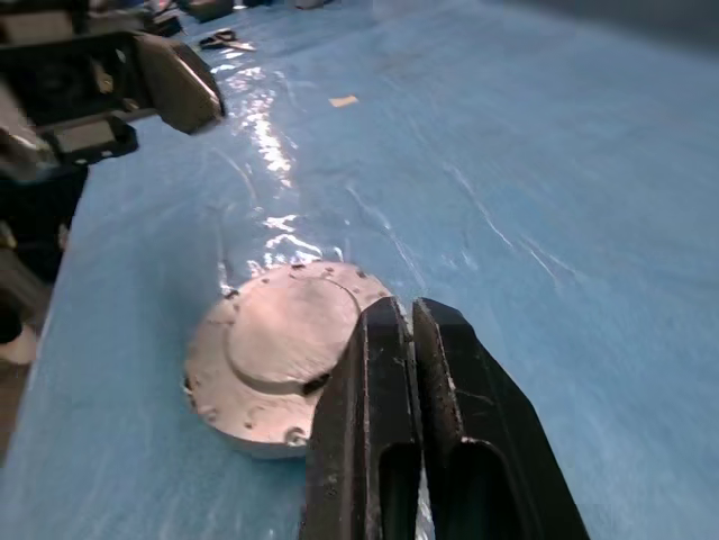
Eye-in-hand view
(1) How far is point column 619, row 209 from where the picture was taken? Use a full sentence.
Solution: The z-distance from the camera to point column 619, row 209 is 0.257 m.
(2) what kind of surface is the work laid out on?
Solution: A shiny blue covering, likely plastic sheeting
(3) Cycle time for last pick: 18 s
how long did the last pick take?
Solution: 18 s
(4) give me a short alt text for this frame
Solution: Gripper over a round metal part
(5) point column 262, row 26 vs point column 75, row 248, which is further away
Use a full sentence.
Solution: Between point column 262, row 26 and point column 75, row 248, the more distant from the lens is point column 262, row 26.
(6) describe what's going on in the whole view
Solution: A black two-fingered gripper reaches in from the bottom, its fingers close together in front of a round metal part with small holes around its rim. The part sits on a glossy, creased blue surface with a small tan scrap further back. Another dark piece of equipment, blurred, hangs in at the upper left, and there is some clutter along the top edge.
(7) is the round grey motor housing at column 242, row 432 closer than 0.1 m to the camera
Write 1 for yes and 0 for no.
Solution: 0
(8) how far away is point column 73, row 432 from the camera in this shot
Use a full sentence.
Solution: Point column 73, row 432 has a depth from the camera of 0.230 m.
